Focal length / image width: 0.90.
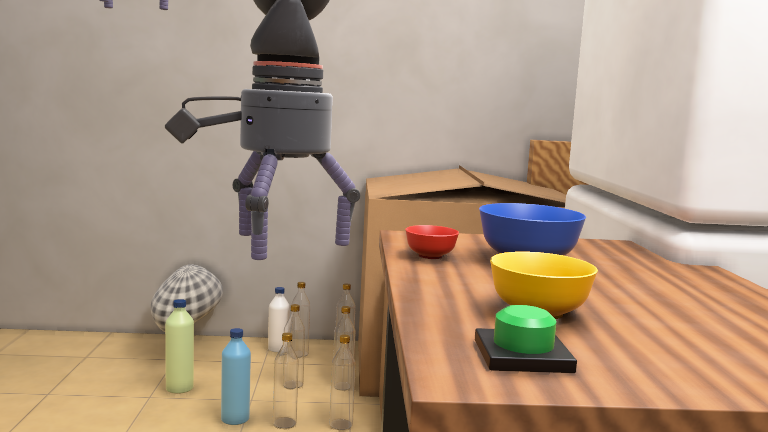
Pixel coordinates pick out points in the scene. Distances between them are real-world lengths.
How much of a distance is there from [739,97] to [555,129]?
5.576 feet

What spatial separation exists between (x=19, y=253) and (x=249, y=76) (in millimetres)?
1205

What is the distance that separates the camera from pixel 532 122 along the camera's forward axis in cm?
287.3

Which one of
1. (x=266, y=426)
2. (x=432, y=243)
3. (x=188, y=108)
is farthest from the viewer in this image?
(x=188, y=108)

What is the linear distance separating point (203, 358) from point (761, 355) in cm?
227.5

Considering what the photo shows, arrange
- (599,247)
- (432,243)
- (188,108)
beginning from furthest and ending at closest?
(188,108) → (599,247) → (432,243)

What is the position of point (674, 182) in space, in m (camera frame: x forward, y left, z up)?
(1.256, -0.524, 0.060)

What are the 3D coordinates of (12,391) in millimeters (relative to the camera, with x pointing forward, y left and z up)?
(2353, 1256, -593)

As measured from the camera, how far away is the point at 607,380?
27.47 inches

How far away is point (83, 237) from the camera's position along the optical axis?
9.439 ft

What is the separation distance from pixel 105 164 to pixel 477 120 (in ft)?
5.013

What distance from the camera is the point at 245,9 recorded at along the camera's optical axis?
2748mm

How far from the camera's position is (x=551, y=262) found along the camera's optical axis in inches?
37.81

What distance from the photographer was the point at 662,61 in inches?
52.23

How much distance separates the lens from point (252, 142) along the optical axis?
612mm

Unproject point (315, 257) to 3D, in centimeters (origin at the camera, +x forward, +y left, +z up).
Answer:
(293.3, 28.9, -17.5)

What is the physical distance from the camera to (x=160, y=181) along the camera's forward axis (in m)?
2.851

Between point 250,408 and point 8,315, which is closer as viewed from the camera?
point 250,408

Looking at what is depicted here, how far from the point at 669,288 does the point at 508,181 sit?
1.702 meters

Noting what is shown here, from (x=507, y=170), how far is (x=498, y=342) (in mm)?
2225

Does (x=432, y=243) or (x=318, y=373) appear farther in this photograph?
(x=318, y=373)

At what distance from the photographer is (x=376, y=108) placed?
283.6 centimetres
